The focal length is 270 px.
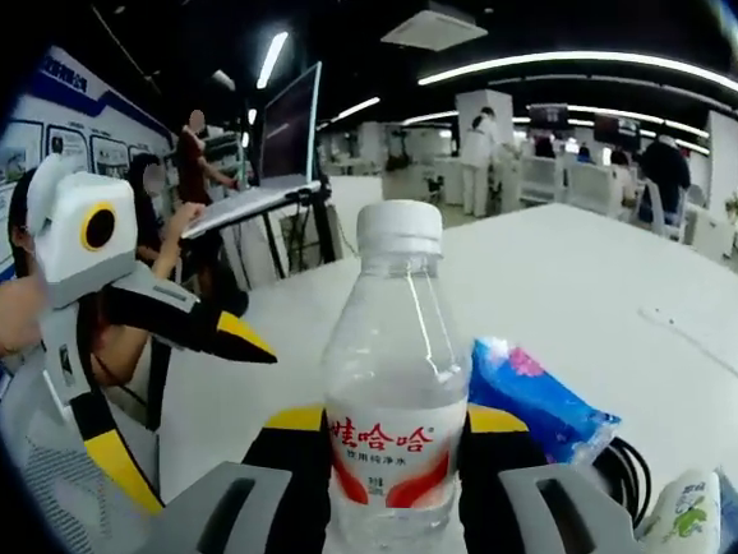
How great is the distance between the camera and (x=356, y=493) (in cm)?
7.8

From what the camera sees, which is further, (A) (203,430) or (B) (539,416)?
(A) (203,430)

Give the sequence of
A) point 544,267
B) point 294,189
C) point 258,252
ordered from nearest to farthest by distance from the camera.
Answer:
point 544,267 < point 294,189 < point 258,252

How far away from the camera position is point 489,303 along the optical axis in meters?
0.32

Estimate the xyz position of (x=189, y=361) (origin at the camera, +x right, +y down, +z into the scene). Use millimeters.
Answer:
(-239, 107, 286)

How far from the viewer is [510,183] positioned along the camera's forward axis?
9.538ft

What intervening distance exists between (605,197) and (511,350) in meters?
2.37

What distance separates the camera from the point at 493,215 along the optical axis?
3376 millimetres

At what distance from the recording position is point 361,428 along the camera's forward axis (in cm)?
7.6

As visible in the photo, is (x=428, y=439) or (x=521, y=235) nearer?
(x=428, y=439)

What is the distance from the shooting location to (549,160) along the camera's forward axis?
2.09 metres

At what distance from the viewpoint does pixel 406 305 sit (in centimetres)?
8.3

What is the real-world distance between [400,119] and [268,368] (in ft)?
19.51

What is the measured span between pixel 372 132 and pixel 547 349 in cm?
579.5

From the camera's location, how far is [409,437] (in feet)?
0.24

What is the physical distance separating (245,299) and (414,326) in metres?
0.38

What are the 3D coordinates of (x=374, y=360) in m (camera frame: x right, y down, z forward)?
(0.002, 0.025, 0.077)

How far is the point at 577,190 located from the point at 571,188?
78 millimetres

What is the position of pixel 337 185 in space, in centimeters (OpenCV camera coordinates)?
(-23.0, -65.6, 186.7)

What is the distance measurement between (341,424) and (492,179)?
3.73 m

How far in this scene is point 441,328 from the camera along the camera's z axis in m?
0.08

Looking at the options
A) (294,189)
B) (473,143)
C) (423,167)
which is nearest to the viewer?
(294,189)

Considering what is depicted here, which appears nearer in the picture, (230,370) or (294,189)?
(230,370)
